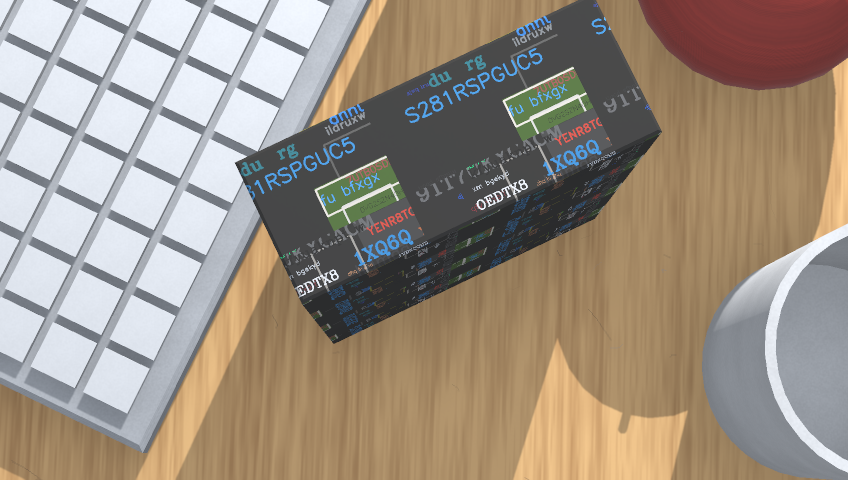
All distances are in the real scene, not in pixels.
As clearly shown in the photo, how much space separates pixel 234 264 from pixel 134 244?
3.3cm

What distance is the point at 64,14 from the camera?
608 millimetres

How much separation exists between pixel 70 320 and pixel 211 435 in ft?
0.197

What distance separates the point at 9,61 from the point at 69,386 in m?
0.109

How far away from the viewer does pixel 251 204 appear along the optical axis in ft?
1.983

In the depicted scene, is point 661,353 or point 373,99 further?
point 661,353

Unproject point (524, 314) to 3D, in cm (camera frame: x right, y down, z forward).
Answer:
(3.4, 2.5, 61.5)

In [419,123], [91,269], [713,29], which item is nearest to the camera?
[419,123]

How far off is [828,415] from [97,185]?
9.92 inches

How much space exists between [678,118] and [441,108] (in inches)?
7.61

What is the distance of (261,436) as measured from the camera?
2.001 feet

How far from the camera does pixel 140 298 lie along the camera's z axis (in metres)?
0.601

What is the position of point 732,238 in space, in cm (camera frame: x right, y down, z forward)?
(10.4, -0.1, 61.8)

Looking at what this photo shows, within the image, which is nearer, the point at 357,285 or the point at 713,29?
the point at 357,285

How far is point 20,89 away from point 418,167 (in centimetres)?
20.9

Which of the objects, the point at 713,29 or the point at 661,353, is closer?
the point at 713,29

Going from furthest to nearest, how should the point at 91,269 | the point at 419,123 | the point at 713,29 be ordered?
the point at 91,269, the point at 713,29, the point at 419,123

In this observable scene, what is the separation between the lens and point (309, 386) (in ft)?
2.007

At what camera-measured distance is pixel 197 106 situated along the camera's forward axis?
23.82 inches

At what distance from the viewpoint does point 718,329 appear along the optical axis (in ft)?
1.934

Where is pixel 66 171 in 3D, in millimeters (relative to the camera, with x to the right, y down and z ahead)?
(-117, -22, 602)

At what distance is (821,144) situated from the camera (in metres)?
0.622

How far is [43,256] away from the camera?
1.966 feet
